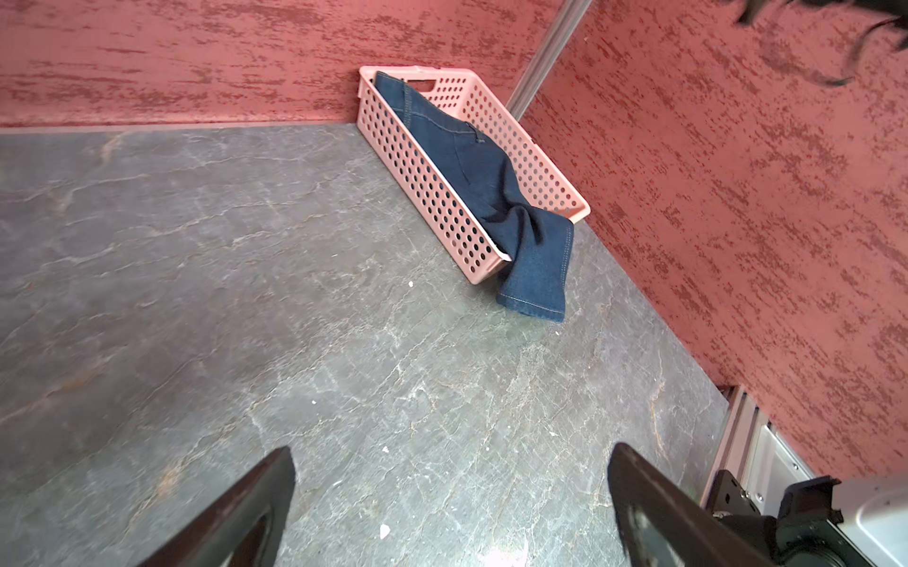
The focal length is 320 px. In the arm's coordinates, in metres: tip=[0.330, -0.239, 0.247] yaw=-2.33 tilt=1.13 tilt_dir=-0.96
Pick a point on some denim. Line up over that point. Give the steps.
Denim: at (531, 233)
Spot straight below the gripper: (334, 507)
Gap right in the image ≈ 0.172 m
Gap up in the image ≈ 0.269 m
Image right, in the arm's axes = (cos(yaw), sin(yaw)) = (cos(-2.33), sin(-2.33)) = (-0.688, -0.725)
Image up, in the arm's axes = (-sin(yaw), cos(yaw)) = (0.725, -0.688)
Move = gap right × image right + gap up × image up = 0.172 × (-0.688, -0.725) + 0.269 × (0.725, -0.688) = (0.077, -0.310) m
Target = tip + move = (0.330, -0.239) + (0.077, -0.310) = (0.407, -0.549) m
Distance to move = √(0.077² + (-0.310)²) = 0.319 m
Lined up before the move (within 0.02 m)? 0.319 ≥ 0.02, so no
